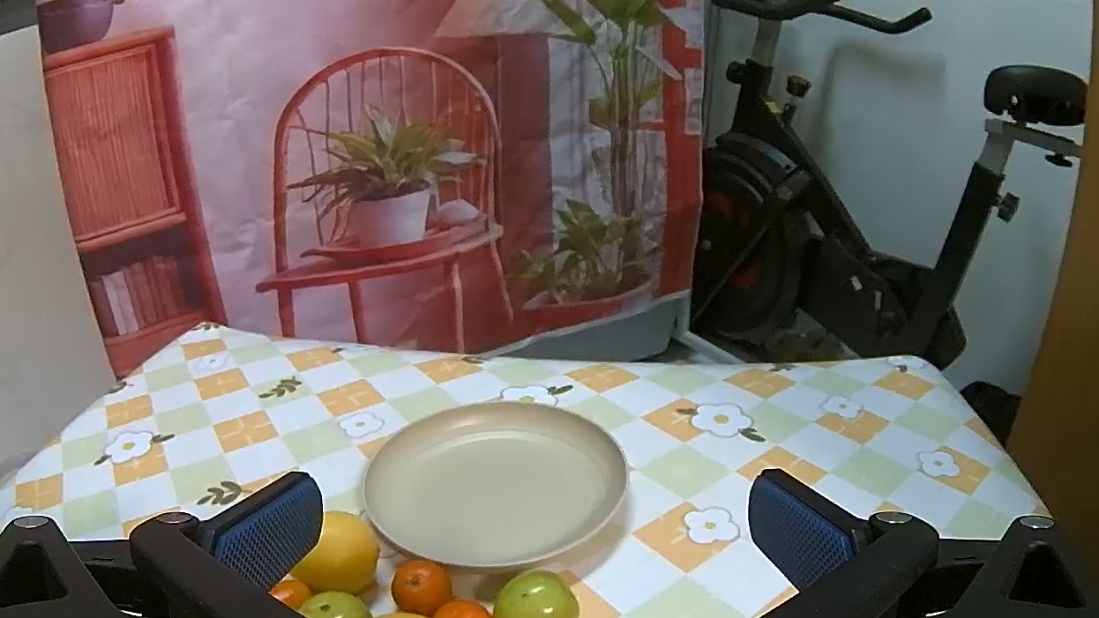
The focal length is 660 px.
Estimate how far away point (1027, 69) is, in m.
0.752
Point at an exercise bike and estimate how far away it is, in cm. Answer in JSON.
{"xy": [783, 249], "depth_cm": 139.9}
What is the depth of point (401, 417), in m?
0.600
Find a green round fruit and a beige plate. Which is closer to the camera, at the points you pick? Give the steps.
Green round fruit: at (533, 610), depth ≈ 34.8 cm
Beige plate: at (494, 483), depth ≈ 50.2 cm
Comparison: 34.8 < 50.2
Answer: green round fruit
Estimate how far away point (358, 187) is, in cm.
105.2
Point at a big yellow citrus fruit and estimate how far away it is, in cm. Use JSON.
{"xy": [342, 562], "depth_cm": 37.7}
